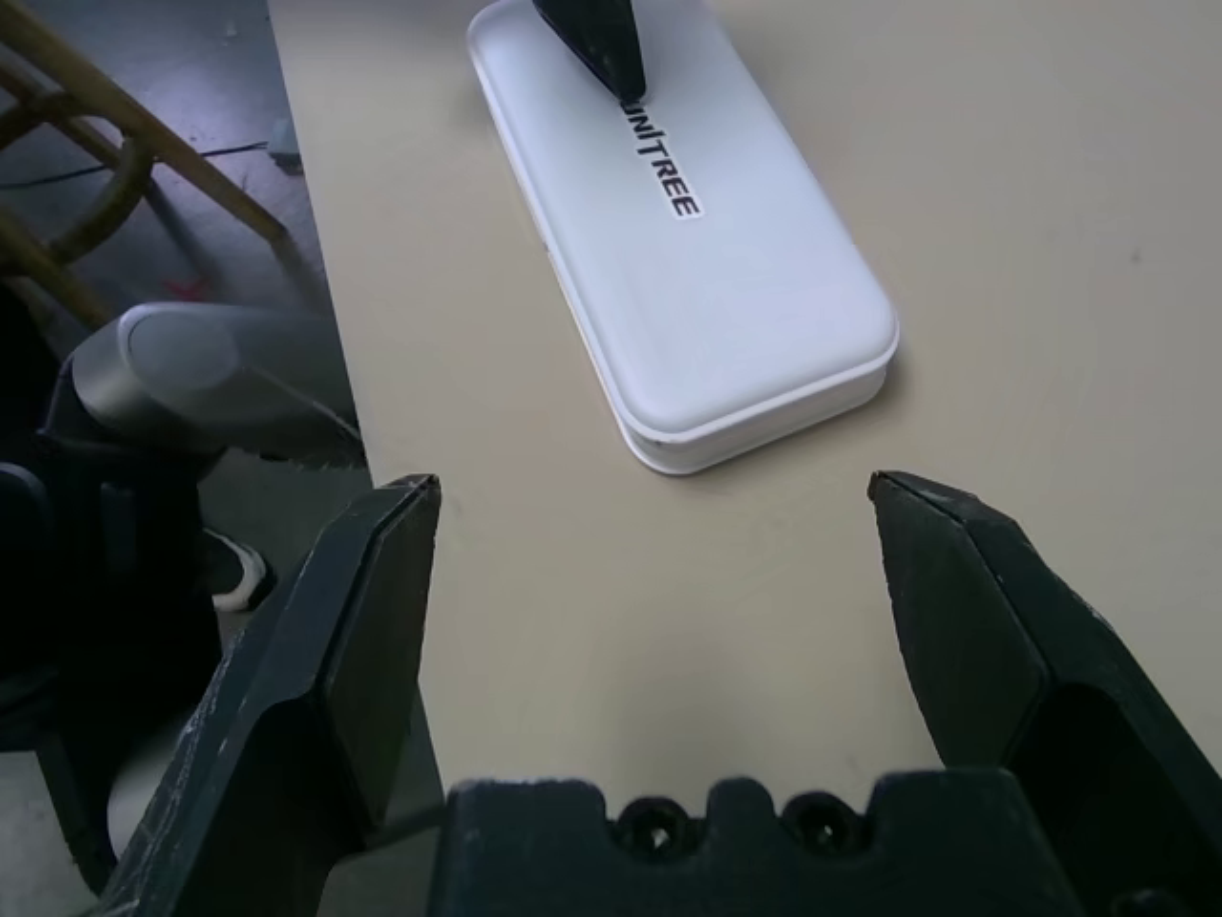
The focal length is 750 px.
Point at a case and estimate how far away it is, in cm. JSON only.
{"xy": [705, 249], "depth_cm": 23.0}
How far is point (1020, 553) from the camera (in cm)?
9.2
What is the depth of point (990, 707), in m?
0.09
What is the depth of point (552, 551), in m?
0.23
